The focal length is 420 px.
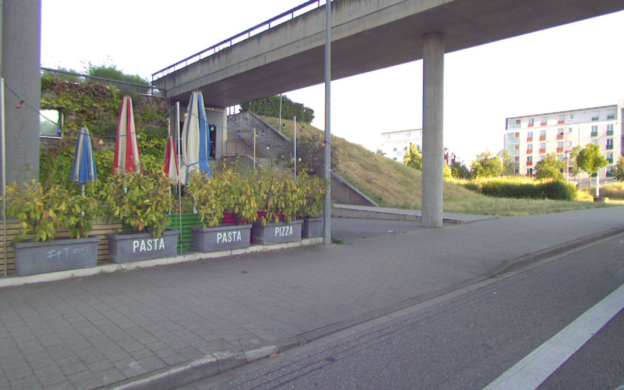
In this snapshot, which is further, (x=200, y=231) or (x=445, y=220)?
(x=445, y=220)

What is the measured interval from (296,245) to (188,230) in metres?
2.24

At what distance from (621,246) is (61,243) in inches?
442

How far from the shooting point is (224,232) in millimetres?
7376

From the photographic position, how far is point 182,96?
21.1 meters

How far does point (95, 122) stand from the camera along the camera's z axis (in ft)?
61.1

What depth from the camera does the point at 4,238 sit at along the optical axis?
5.43 m

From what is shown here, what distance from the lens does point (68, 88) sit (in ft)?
57.9

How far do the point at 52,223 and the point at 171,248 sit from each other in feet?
5.92

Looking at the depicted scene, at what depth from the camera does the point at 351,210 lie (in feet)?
55.8

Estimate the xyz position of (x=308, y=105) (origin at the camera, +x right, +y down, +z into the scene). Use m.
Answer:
(-0.28, -6.45, 31.39)

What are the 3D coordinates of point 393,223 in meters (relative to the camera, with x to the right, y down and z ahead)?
(2.47, 0.85, 13.23)

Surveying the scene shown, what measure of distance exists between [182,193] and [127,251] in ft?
4.33

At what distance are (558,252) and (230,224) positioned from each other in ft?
22.0

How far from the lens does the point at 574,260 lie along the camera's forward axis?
27.1 feet

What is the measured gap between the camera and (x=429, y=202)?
1264 centimetres

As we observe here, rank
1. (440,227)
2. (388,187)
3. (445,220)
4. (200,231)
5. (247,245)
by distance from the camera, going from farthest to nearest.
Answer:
(388,187) > (445,220) > (440,227) > (247,245) > (200,231)

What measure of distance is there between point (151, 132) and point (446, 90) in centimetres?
1411

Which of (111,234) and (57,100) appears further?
(57,100)

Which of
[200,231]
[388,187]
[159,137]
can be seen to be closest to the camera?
[200,231]

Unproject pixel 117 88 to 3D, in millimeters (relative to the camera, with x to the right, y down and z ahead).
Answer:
(-9101, -4809, 19172)

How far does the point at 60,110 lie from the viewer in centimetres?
1773

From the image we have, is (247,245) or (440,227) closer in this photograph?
(247,245)
